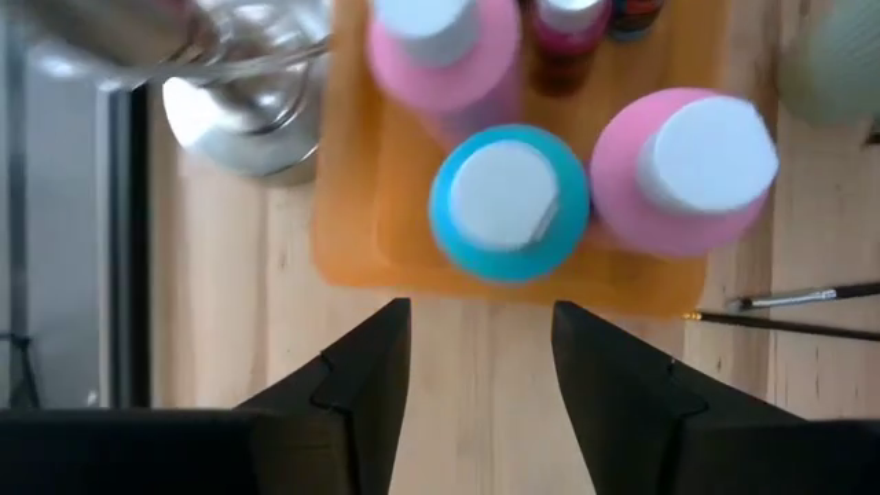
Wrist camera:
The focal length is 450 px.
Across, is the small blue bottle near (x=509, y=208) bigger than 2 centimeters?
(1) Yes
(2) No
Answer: (1)
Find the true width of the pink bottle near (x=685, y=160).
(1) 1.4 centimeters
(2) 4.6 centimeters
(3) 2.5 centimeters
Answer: (2)
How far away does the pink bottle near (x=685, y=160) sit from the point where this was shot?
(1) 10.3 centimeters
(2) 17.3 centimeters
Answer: (1)
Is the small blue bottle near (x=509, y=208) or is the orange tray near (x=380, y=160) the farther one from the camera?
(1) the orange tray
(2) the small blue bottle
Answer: (1)
